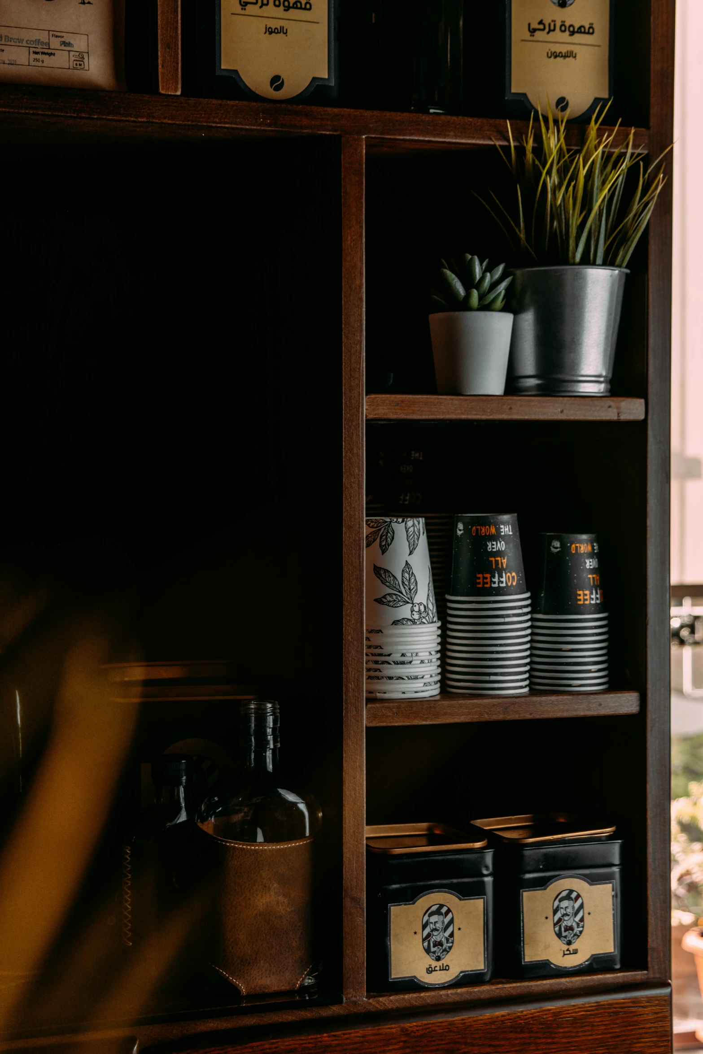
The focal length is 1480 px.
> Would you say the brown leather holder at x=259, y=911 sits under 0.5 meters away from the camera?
nope
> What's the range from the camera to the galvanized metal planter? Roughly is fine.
1.3 meters
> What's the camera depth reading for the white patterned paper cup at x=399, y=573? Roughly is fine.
1.3 meters
